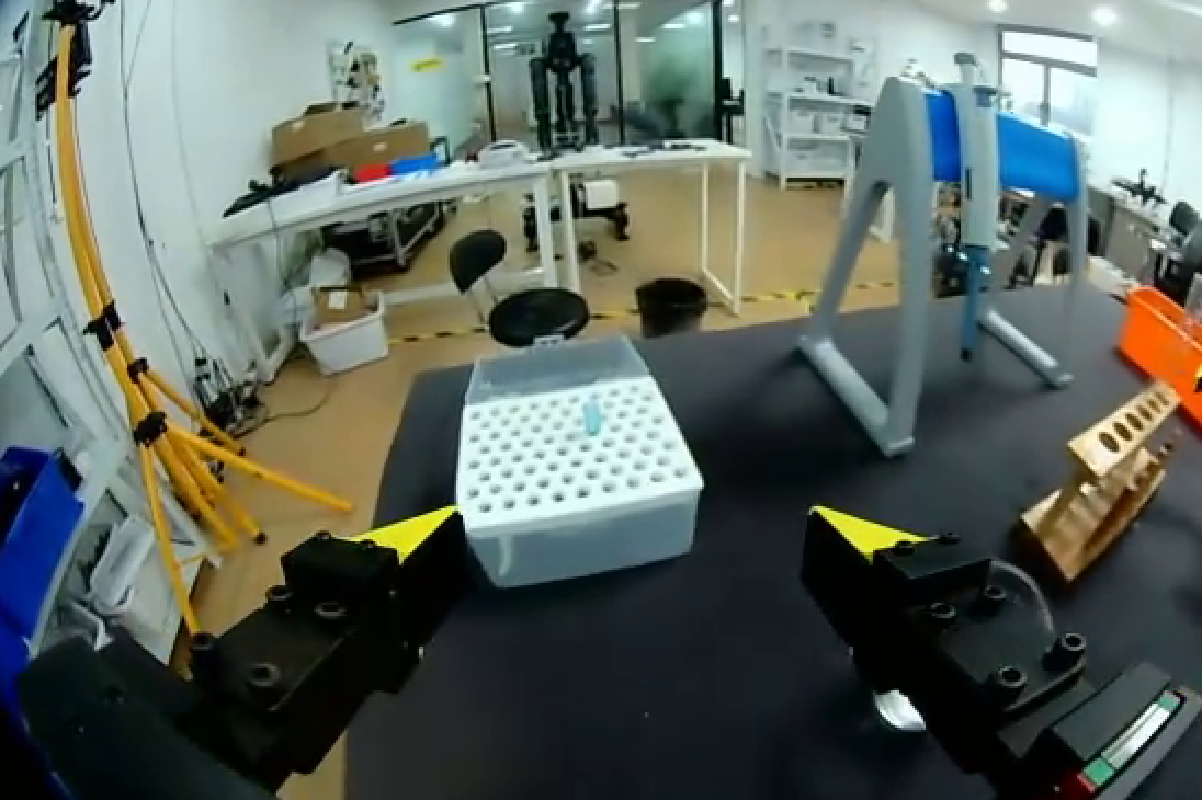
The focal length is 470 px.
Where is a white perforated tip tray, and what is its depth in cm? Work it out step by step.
Location: (534, 470)
Endpoints: (457, 474), (682, 437)
Span in pixels = sqrt((682 - 457)^2 + (474 - 437)^2) = 228 px
True span ≈ 12.9 cm
Depth = focal length * true span / span in pixels = 470 * 12.9 / 228 = 26.6 cm
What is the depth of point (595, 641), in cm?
21.6
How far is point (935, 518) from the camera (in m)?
0.26
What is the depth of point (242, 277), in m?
1.79
